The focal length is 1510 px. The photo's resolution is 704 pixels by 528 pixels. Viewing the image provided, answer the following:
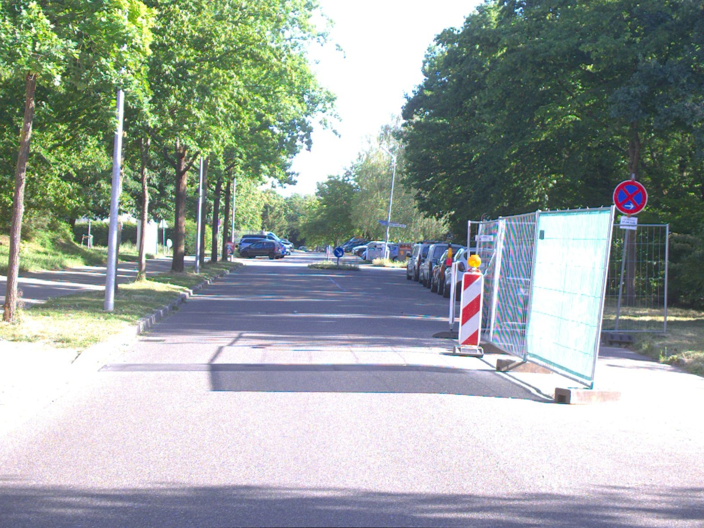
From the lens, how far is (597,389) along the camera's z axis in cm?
1721

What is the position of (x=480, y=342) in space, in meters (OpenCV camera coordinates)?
(1.82, 1.11, 21.45)

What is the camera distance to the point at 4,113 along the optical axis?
148ft

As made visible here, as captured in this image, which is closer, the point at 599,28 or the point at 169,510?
the point at 169,510

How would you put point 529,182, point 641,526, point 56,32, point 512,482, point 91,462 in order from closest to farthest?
point 641,526 → point 512,482 → point 91,462 → point 56,32 → point 529,182

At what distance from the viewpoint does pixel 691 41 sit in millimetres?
37708

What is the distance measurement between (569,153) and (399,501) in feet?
127

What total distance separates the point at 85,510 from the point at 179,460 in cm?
199

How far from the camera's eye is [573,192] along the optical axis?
164ft

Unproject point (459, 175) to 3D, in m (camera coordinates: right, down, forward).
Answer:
(4.79, -3.92, 67.43)

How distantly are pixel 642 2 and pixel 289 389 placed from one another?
21034 mm

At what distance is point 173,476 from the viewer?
10059 millimetres

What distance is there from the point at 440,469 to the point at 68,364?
8.68 m

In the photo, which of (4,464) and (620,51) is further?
(620,51)

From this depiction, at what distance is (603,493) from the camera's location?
966 centimetres

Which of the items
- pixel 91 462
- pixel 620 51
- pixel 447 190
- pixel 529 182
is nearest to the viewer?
pixel 91 462

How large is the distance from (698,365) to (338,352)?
5.23 m

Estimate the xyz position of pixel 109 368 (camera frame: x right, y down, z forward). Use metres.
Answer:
(-2.95, 1.27, 18.27)

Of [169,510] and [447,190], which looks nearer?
[169,510]

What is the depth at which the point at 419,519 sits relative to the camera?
856 cm

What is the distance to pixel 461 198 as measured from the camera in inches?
2770

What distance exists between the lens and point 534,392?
1631cm

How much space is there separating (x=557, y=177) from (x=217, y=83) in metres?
12.2
